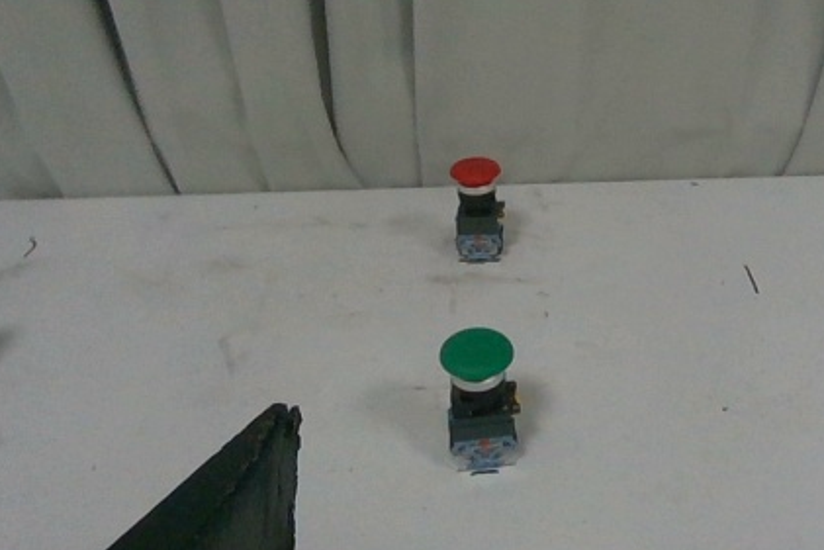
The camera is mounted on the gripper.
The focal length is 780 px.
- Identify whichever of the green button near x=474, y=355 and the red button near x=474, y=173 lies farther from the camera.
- the red button
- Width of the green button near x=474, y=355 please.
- 0.037 m
